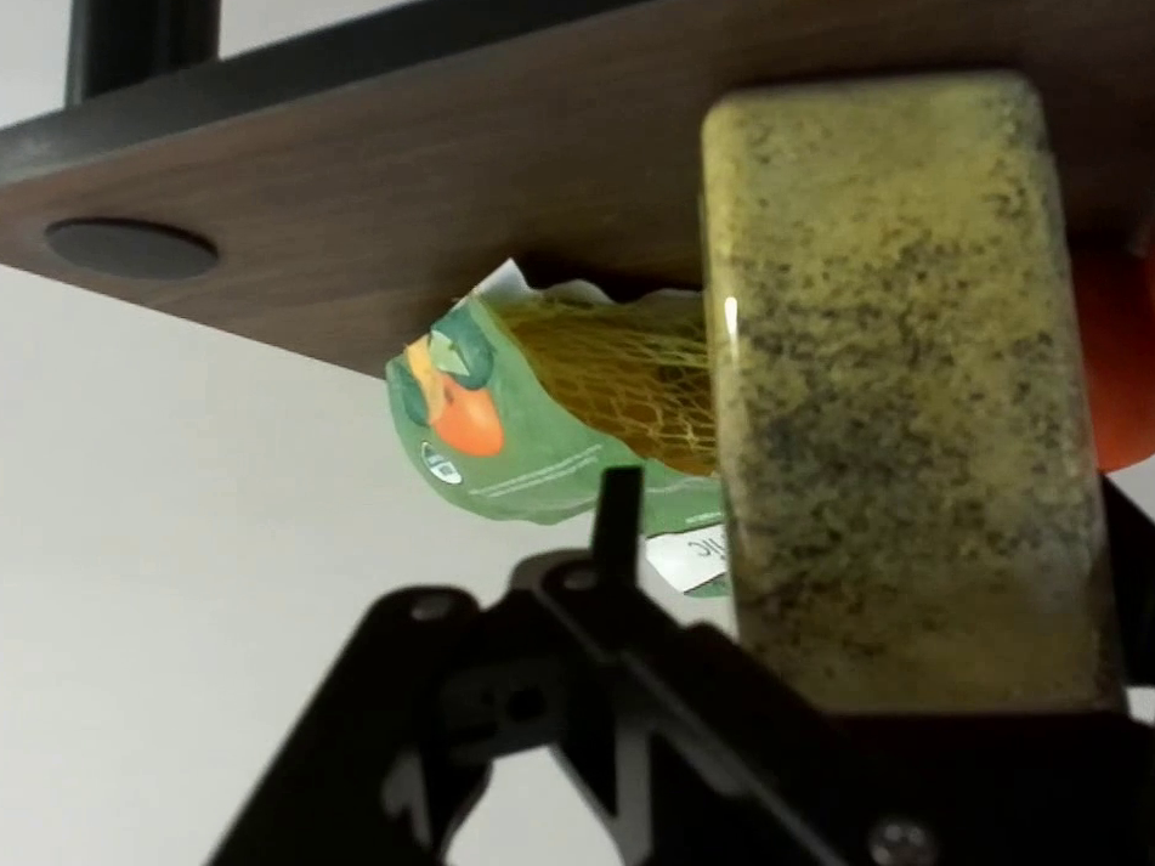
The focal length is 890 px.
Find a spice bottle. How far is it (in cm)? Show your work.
Pixel: (904, 391)
Edges: (716, 421), (1084, 384)
Apparent size = sqrt((1084 - 716)^2 + (421 - 384)^2) = 370 px
True size ≈ 5.8 cm
Distance from the camera = focal length * true size / apparent size = 890 * 5.8 / 370 = 14.0 cm
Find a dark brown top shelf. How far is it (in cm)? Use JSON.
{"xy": [392, 198], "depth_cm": 18.4}
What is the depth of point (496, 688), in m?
0.113
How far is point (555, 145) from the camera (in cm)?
16.7
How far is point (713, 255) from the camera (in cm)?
14.9
